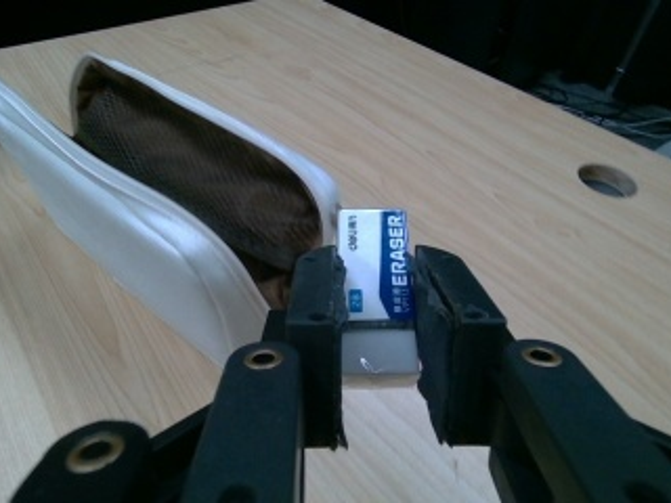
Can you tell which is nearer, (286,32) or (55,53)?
(55,53)

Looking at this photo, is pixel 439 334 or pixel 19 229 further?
pixel 19 229

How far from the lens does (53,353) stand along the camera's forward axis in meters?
0.247

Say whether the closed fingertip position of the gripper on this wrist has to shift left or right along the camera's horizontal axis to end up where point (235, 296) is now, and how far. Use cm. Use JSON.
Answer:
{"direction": "left", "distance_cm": 5.0}

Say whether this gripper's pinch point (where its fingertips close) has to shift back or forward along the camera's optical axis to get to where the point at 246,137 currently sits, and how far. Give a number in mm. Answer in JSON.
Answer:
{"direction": "forward", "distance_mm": 118}

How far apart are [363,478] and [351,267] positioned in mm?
155

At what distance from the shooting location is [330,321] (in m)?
0.069

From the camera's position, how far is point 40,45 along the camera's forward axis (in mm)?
526

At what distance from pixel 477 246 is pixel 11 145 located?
0.293m

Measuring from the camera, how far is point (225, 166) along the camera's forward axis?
0.248 metres

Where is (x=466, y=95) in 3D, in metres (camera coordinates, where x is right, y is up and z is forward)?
(0.142, 0.170, 0.492)

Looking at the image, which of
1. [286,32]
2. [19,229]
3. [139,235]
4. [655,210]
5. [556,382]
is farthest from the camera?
[286,32]

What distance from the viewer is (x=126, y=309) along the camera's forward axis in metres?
0.270

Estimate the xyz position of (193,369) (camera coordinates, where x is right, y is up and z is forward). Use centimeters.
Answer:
(-7.6, -6.4, 24.5)

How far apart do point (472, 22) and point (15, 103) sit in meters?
1.677

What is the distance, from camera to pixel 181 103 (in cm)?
26.1

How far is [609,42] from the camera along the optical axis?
193.6cm

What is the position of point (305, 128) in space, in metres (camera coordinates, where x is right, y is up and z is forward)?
(-0.028, 0.115, 0.426)

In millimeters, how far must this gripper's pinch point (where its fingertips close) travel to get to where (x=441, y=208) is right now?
256

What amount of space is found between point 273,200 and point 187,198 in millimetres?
54

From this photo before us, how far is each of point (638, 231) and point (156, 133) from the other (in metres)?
0.355

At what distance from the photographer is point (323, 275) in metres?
0.084

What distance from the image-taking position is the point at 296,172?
0.208 meters

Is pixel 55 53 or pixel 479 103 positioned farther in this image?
pixel 55 53

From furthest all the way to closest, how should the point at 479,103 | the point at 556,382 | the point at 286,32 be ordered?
the point at 286,32 → the point at 479,103 → the point at 556,382

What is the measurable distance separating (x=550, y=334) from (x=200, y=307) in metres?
0.206

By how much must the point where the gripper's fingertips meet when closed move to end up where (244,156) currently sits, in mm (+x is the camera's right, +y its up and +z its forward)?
(-58, 57, 128)
